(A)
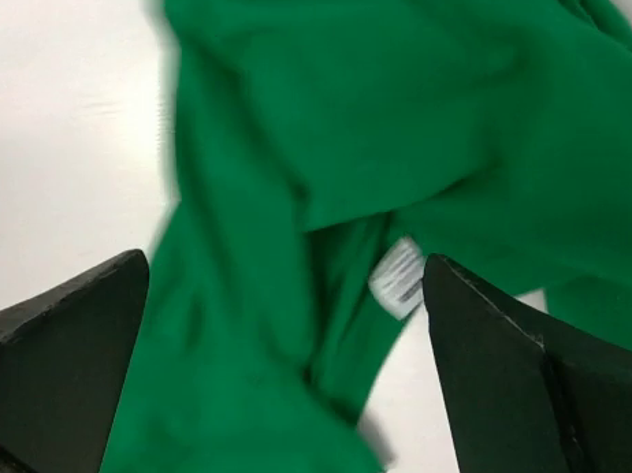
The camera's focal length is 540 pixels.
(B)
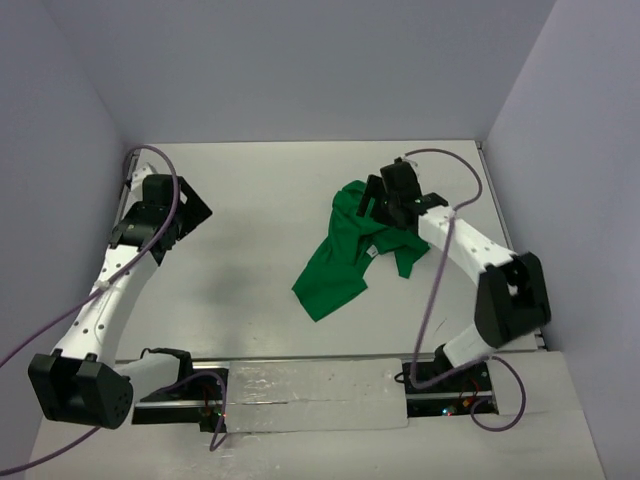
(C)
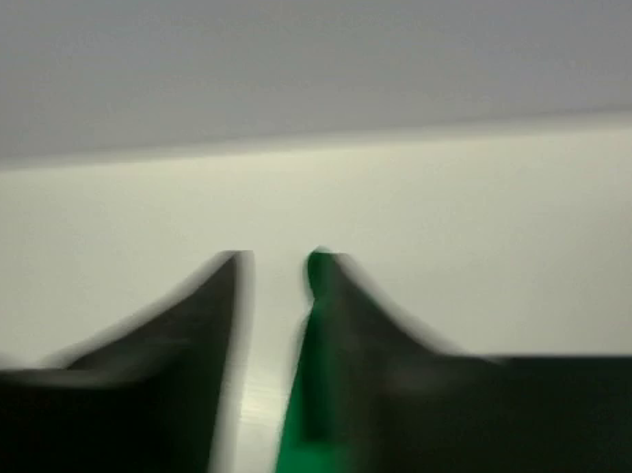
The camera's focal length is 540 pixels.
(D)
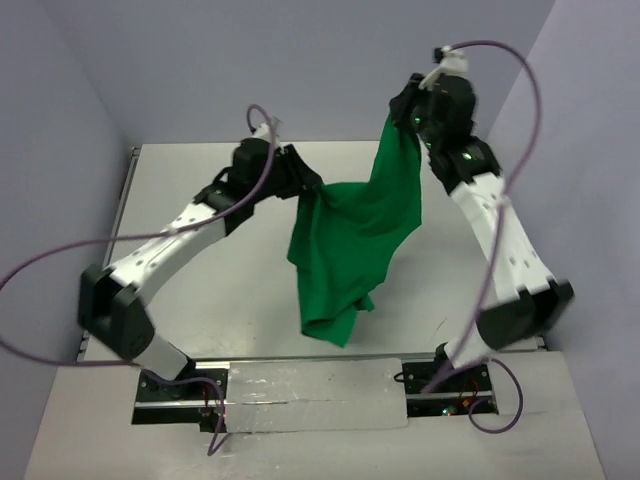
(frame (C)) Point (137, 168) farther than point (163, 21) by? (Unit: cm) 23.3
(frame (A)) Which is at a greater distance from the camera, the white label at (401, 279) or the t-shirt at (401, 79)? white label
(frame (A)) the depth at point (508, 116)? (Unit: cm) 21.2
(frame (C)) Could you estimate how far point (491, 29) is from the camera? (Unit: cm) 41.9
